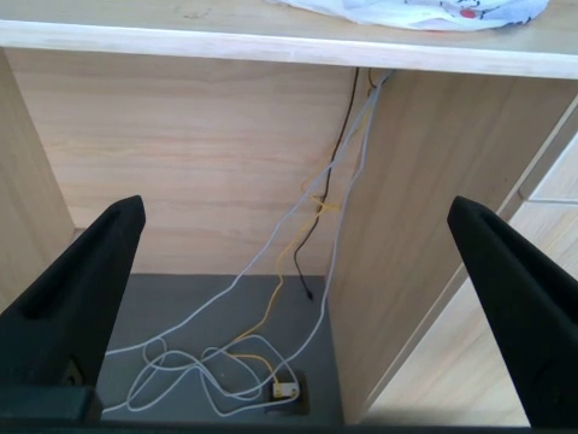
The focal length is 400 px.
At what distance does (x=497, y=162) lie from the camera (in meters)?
0.460

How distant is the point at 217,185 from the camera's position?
1017 mm

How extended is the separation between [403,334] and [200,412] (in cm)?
61.6

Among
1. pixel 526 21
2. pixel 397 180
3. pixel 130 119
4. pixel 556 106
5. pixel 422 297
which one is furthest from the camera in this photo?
pixel 130 119

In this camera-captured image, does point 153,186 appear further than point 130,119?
Yes

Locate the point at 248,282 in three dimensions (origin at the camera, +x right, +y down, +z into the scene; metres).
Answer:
(-0.124, 0.206, 1.262)

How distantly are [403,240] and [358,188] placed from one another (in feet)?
0.885

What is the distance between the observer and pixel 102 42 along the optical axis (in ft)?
0.860

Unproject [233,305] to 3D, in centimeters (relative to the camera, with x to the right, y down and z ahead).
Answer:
(-16.7, 26.7, 121.0)

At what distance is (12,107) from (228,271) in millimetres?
719

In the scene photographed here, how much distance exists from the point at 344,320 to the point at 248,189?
1.371 ft

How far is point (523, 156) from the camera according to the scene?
42.1 centimetres

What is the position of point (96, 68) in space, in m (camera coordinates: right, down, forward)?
(-0.378, -0.293, 0.788)

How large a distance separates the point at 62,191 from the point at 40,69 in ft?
1.067

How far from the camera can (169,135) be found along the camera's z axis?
0.905 metres

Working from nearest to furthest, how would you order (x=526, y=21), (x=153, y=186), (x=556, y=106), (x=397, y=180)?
1. (x=526, y=21)
2. (x=556, y=106)
3. (x=397, y=180)
4. (x=153, y=186)

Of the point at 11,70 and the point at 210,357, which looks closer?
the point at 11,70

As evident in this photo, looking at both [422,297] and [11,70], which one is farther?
[11,70]

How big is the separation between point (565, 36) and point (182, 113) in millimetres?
705

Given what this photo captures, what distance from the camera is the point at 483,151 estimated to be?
48.7 cm

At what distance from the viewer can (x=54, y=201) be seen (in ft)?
3.172

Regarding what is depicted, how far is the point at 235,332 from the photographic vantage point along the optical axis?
1.161m

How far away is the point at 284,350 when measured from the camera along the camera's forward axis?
113.8cm
